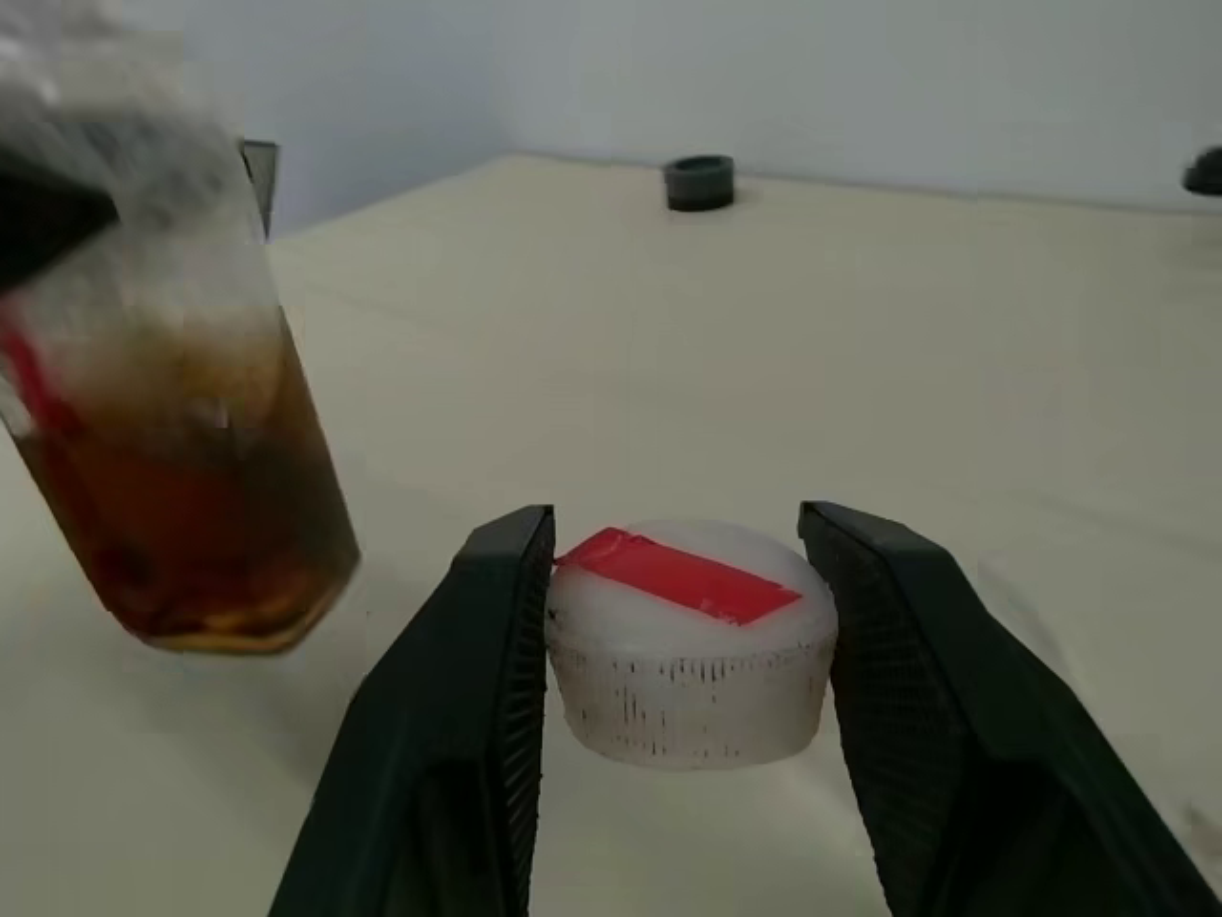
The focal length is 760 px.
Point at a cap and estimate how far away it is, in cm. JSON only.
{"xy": [690, 648], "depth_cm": 7.7}
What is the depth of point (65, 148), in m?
0.13
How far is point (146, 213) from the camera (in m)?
0.14
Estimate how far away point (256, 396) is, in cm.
17.2
